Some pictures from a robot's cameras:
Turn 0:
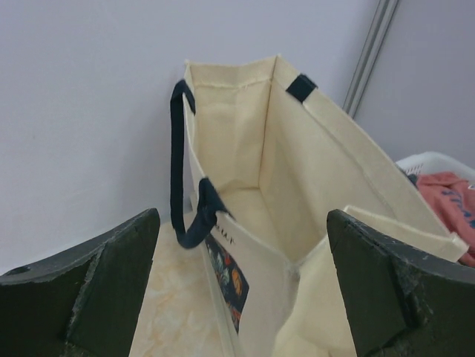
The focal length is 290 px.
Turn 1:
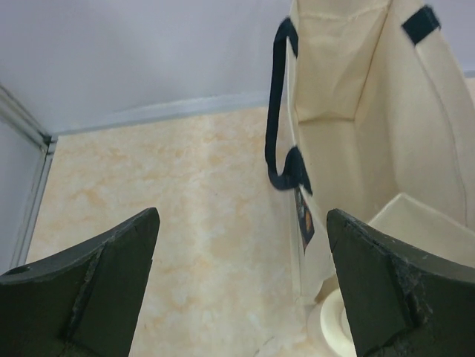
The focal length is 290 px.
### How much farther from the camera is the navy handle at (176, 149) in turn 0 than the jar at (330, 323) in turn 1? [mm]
78 mm

